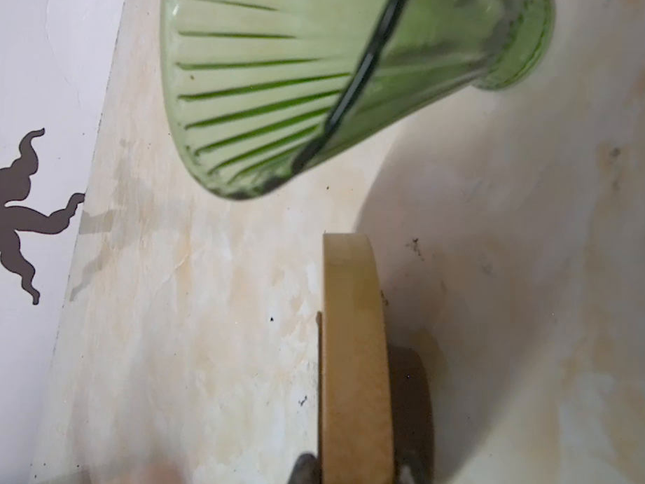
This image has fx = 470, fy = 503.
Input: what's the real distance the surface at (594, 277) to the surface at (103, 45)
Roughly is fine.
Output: 21 inches
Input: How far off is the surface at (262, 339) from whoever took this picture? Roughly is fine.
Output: 9 inches
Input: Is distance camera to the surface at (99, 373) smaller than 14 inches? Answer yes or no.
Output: no
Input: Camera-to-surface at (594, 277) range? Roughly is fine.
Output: 4 inches
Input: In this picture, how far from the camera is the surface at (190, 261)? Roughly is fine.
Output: 12 inches
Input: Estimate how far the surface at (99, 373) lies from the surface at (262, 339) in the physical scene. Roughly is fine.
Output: 13 inches
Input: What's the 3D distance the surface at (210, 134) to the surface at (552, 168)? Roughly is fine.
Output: 3 inches
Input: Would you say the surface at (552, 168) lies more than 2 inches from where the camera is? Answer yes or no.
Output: yes
